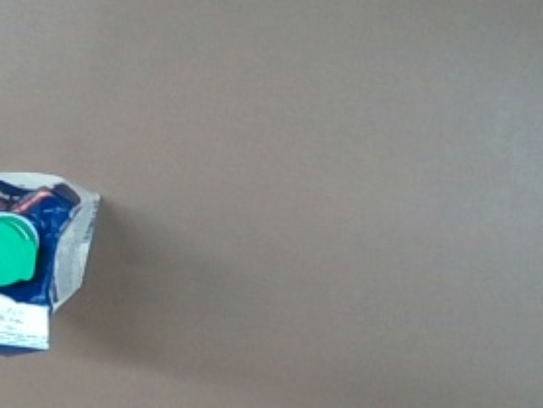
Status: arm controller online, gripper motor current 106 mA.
Q: Quick one: depth of the spot at pixel column 489, row 14? Answer in mm.
A: 577
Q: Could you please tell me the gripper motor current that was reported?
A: 106 mA
Q: How far is the spot at pixel column 122, row 120 from where the picture was taken? Answer in mm.
A: 538
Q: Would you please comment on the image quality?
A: The image is somewhat soft and grainy, with fairly dim lighting.
Q: the milk near column 2, row 259 further from lens than the spot at pixel column 402, row 173
(Y/N)
A: N
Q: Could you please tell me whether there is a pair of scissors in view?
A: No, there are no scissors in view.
Q: For this image, determine the depth of the spot at pixel column 75, row 124. Answer in mm.
A: 532
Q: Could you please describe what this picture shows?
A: A blue and white carton with a green cap sits at the left edge of an otherwise empty, plain brownish-grey surface.
